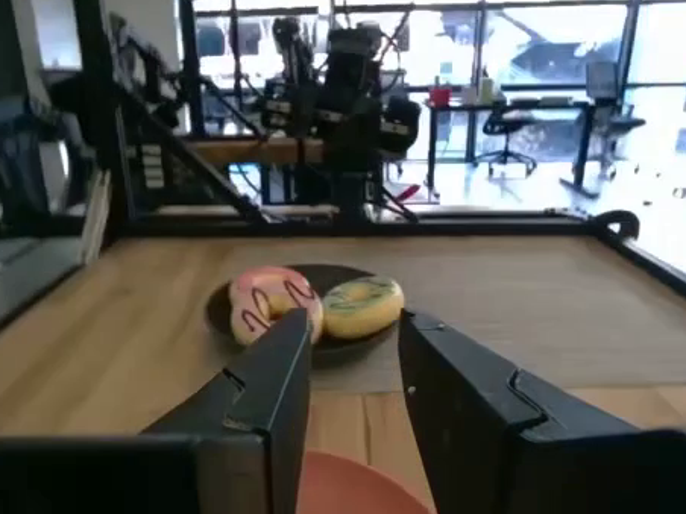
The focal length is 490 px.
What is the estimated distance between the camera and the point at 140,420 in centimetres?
36.3

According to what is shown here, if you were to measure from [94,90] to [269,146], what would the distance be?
93.0cm

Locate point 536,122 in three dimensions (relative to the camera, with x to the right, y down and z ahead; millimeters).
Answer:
(1615, -1133, 4210)

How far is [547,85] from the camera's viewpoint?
4107mm

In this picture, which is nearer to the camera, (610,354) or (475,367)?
(475,367)

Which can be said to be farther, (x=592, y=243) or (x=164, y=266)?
(x=592, y=243)

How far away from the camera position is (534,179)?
14.215ft

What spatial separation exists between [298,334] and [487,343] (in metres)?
0.42

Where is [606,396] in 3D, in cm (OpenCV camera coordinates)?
(20.7, 11.0, 40.0)

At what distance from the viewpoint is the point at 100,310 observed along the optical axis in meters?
0.53

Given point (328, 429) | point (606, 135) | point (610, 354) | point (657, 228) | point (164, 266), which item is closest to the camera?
point (328, 429)

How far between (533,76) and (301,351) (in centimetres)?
456.4

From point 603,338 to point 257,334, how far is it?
328 millimetres

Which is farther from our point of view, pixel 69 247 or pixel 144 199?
pixel 144 199

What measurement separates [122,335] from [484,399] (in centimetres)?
47.8

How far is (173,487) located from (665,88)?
486.2 cm

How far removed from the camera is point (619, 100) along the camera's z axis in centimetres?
402.0

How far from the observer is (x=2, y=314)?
0.51 m

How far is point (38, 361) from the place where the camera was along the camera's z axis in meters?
0.43

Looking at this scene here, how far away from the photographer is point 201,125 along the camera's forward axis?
6.231 ft

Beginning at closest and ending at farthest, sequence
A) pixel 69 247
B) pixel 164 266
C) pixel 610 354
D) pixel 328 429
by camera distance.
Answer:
1. pixel 328 429
2. pixel 610 354
3. pixel 164 266
4. pixel 69 247

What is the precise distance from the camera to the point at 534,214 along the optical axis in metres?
0.82

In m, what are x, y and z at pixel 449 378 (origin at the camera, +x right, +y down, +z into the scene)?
(0.017, 0.019, 0.078)
